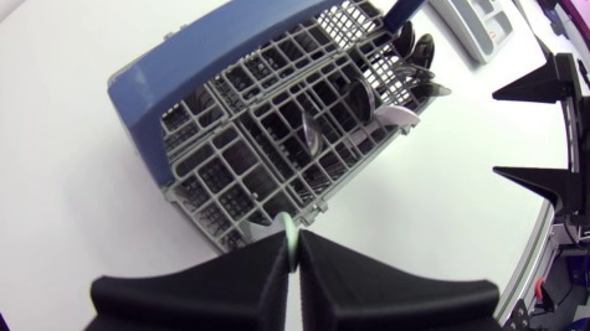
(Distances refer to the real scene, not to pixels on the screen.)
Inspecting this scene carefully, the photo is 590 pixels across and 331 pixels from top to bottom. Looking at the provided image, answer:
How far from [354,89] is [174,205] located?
133 millimetres

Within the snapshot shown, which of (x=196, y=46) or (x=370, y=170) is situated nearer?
(x=196, y=46)

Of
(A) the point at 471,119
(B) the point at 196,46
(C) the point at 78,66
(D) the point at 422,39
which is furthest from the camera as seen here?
(A) the point at 471,119

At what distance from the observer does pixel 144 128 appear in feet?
0.243

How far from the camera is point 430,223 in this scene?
1.081 feet

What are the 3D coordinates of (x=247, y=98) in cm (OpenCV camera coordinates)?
(-2.9, -4.1, 16.9)

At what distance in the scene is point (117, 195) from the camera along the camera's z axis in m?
0.240

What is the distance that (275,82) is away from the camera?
6.93 inches

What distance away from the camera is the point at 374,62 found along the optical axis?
0.668ft

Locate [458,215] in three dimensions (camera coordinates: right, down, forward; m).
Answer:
(0.232, 0.070, 0.347)

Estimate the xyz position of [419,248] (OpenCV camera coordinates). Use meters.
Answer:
(0.156, 0.105, 0.319)

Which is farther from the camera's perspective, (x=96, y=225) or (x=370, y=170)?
(x=370, y=170)

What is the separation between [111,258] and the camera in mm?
226

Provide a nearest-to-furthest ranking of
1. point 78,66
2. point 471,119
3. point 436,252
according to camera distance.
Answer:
point 78,66
point 436,252
point 471,119

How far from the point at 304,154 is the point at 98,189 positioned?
0.710ft

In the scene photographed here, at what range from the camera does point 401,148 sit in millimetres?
337

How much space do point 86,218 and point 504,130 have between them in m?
0.647

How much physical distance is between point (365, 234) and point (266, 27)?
27.1 cm

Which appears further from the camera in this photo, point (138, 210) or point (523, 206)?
point (523, 206)

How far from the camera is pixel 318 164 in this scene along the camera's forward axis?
0.173 m

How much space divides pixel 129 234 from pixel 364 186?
0.842 ft

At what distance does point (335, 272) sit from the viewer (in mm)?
60

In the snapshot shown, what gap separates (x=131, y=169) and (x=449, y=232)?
15.55 inches
